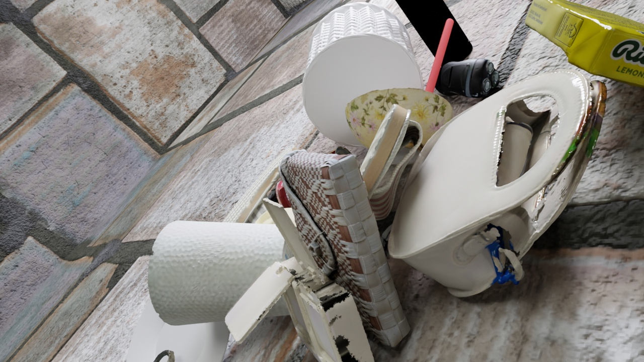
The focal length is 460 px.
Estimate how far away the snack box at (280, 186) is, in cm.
71.3
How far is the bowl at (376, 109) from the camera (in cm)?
61.1
